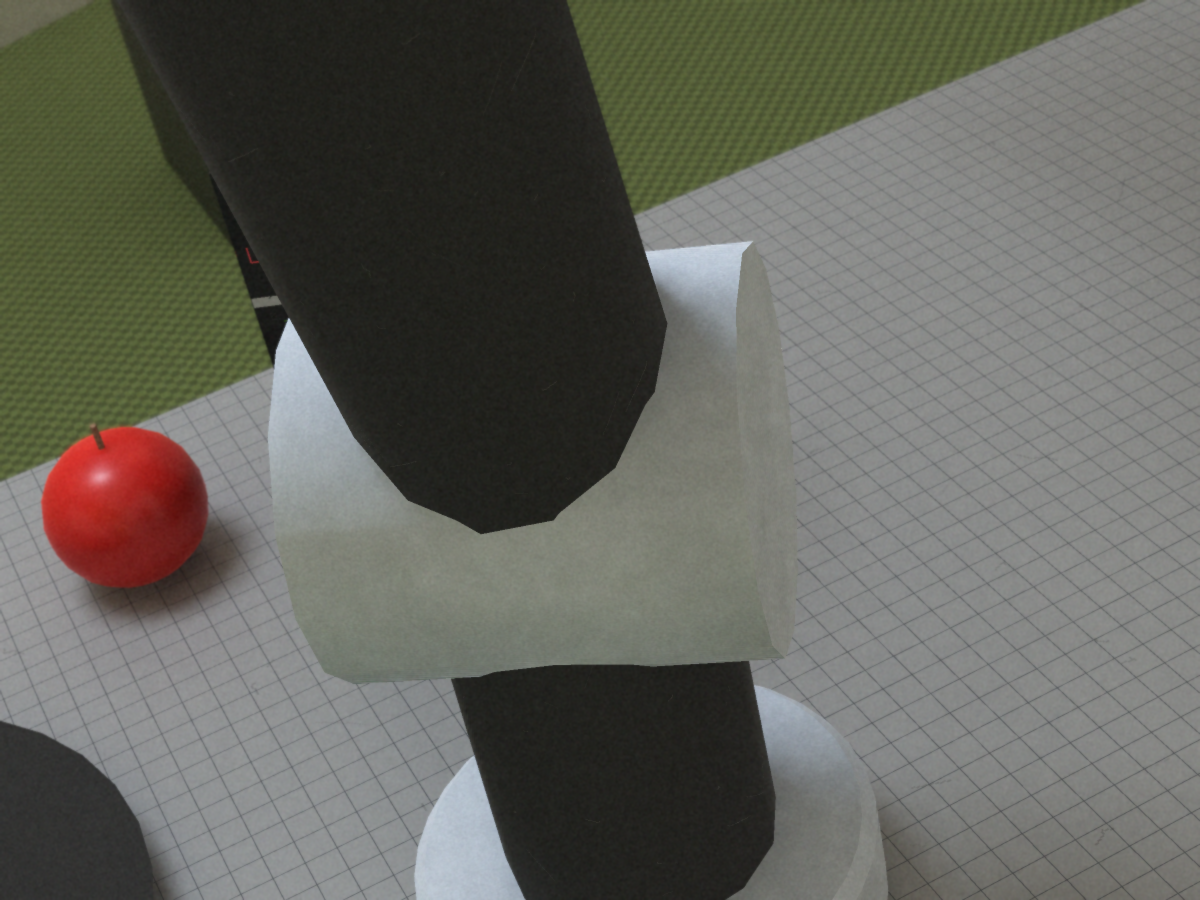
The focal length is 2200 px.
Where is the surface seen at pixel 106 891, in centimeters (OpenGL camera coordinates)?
(-15.2, -13.6, -68.0)

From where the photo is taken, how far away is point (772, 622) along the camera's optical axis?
52.3 centimetres

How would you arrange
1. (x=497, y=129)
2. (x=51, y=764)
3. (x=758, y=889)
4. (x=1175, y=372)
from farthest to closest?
(x=1175, y=372) > (x=51, y=764) > (x=758, y=889) > (x=497, y=129)

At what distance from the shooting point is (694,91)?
8.331 ft

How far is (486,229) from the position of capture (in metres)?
0.425

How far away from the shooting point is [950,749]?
681 mm

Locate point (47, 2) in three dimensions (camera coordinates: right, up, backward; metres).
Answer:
(-0.763, 0.618, -3.038)

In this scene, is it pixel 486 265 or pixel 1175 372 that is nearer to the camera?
pixel 486 265

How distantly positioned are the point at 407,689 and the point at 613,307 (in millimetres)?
311

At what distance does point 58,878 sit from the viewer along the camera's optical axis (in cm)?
69.3

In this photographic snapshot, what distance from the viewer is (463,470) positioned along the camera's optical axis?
0.485 m

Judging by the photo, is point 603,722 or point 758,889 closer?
point 603,722

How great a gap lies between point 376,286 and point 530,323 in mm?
36

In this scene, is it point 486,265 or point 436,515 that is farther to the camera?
point 436,515

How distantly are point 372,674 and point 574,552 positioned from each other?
0.074 meters

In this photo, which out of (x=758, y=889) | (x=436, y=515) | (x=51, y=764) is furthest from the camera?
(x=51, y=764)

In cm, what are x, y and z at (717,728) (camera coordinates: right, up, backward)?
(3.1, -7.3, -57.3)

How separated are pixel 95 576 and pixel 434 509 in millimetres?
332

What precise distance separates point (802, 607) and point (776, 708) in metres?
0.092

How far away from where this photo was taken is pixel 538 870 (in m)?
0.599

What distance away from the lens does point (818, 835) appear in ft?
2.020

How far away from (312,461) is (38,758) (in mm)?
269

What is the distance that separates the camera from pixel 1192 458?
0.770m
